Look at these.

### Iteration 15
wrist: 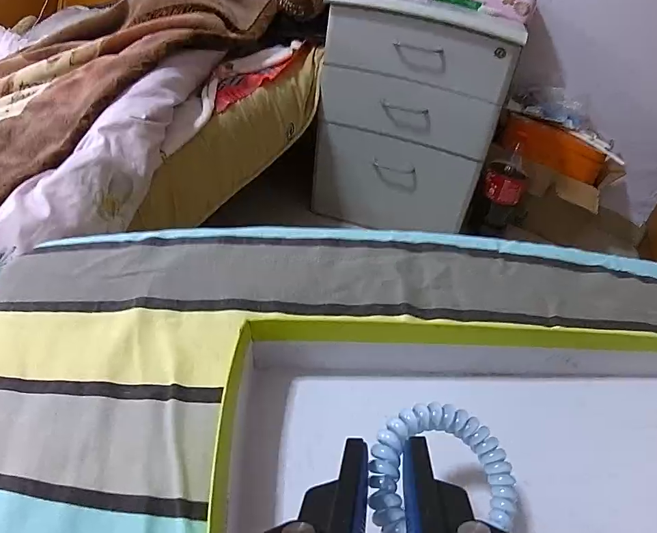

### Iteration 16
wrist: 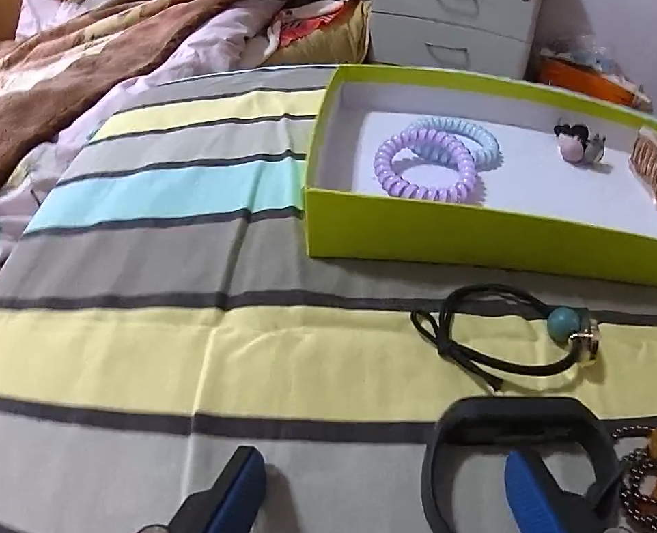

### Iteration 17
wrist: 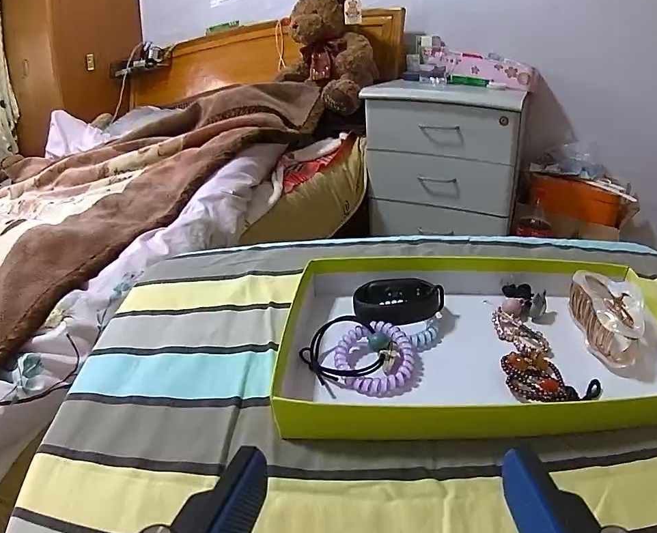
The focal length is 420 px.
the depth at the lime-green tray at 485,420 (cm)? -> 19.7
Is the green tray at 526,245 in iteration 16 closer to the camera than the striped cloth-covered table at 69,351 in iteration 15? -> yep
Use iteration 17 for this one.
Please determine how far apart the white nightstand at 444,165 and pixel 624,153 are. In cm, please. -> 70.3
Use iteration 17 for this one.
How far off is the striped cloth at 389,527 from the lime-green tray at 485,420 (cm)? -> 7.5
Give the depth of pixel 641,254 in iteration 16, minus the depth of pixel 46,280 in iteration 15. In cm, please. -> -7.3
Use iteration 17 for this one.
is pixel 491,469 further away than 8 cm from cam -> yep
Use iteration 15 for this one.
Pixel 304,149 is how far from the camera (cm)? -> 104.9
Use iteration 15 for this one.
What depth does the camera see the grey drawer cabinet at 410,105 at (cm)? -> 83.0
